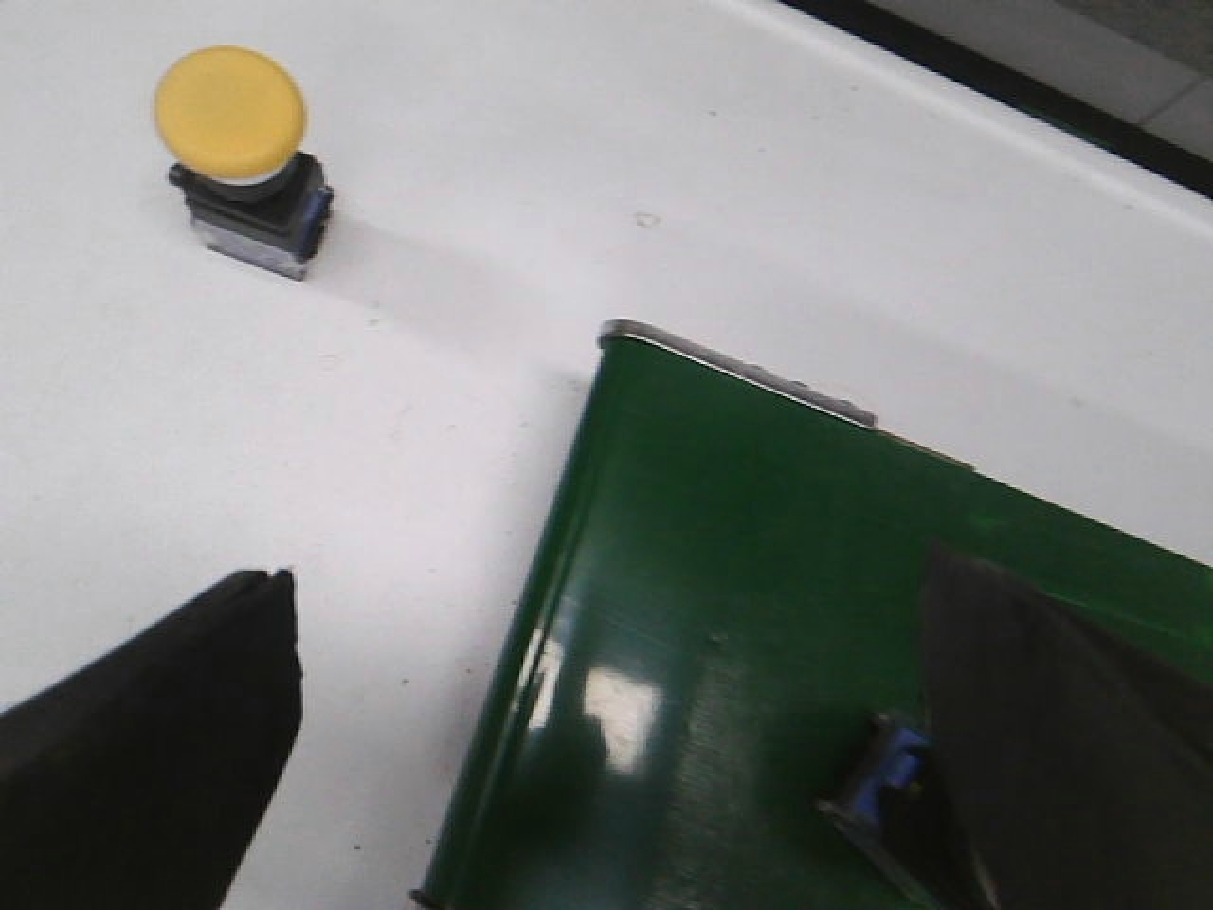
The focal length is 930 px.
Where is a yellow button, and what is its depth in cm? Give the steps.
Location: (230, 105)
Endpoints: (231, 46), (231, 179)
Size in pixels = 179 - 46 = 133 px
Actual size ≈ 3.7 cm
Distance from the camera = focal length * actual size / size in pixels = 930 * 3.7 / 133 = 25.9 cm
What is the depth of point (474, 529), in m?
0.304
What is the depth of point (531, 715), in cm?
23.1
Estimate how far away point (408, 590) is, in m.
0.295
